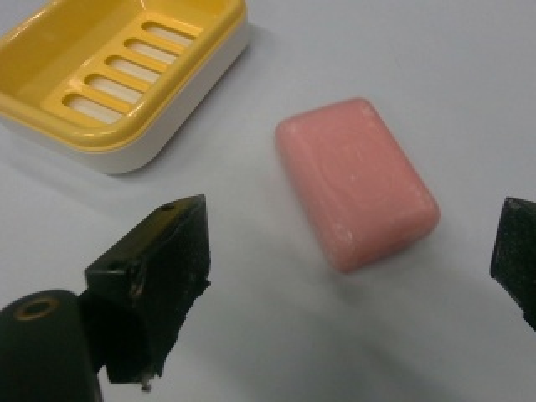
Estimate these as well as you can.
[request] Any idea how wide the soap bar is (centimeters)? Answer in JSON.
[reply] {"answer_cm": 5.5}
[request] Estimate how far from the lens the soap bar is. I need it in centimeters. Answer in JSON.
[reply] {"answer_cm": 16.2}
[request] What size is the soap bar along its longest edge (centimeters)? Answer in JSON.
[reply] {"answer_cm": 7.9}
